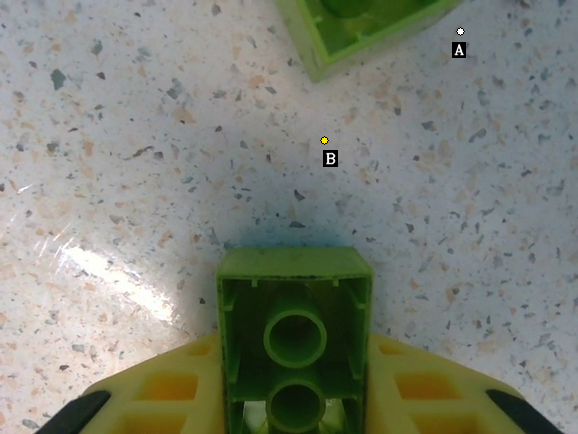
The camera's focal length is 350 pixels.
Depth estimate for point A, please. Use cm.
8.6
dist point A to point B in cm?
4.2
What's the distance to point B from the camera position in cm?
8.9
